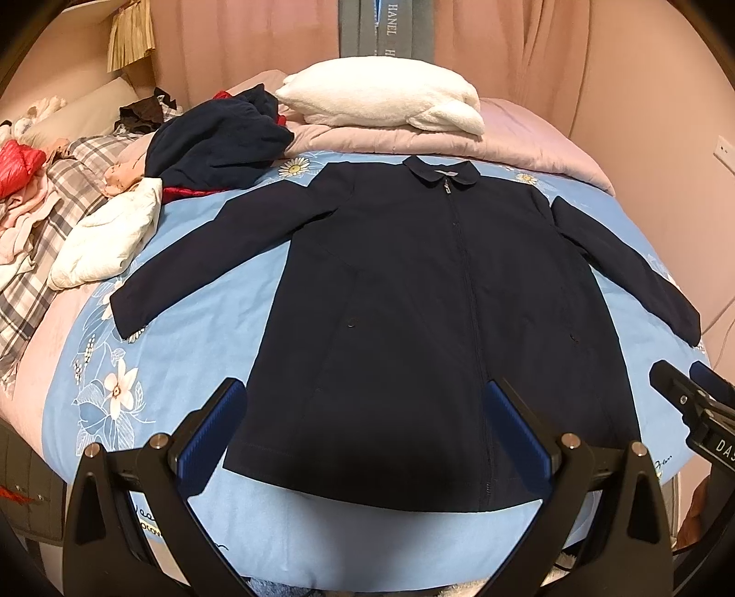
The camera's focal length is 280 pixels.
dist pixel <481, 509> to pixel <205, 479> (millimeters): 244
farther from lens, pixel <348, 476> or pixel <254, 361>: pixel <254, 361>
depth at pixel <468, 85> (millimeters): 555
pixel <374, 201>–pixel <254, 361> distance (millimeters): 328
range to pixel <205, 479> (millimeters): 67
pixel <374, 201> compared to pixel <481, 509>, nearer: pixel <481, 509>
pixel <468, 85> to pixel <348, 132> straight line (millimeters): 348
